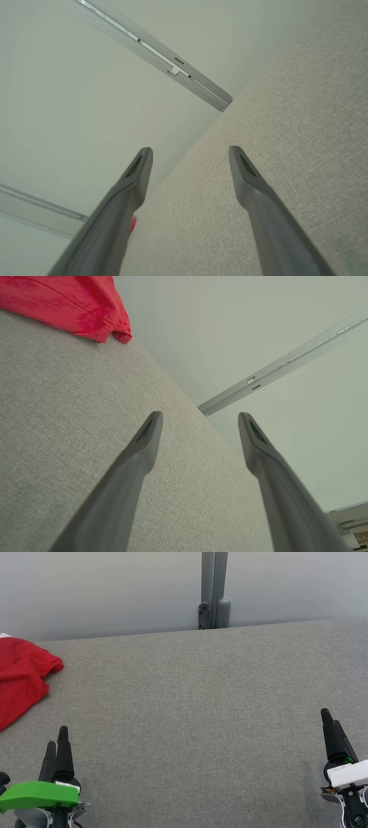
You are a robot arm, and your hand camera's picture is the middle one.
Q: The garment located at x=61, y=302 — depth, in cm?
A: 21.7cm.
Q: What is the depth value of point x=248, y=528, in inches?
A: 14.9in.
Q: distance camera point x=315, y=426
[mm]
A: 802mm.
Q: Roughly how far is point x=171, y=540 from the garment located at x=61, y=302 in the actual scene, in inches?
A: 12.1in.
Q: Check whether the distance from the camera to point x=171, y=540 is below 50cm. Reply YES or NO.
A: YES.
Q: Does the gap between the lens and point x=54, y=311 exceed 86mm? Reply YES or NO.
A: YES.
